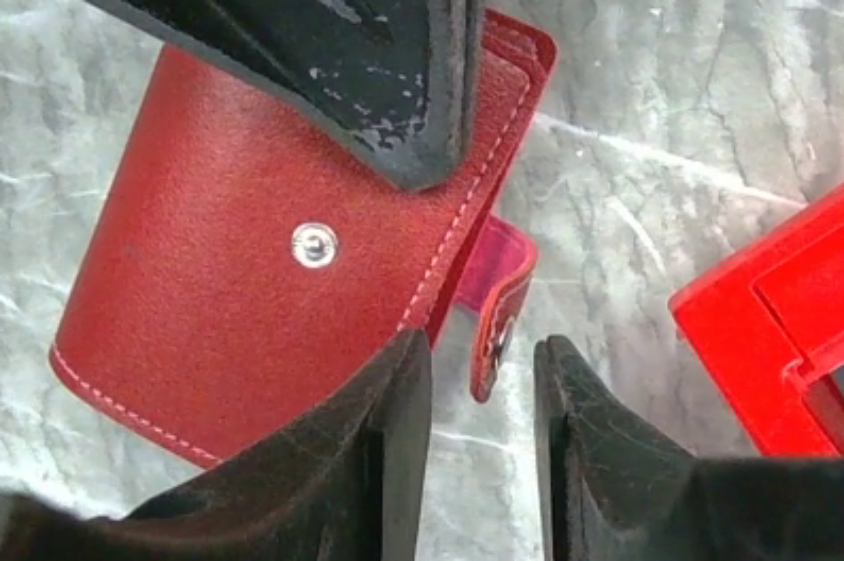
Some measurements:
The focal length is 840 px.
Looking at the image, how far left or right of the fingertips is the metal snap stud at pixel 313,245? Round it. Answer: About 4 cm to the left.
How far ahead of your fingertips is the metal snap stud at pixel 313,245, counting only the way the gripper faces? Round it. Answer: 2 cm along the approach axis.
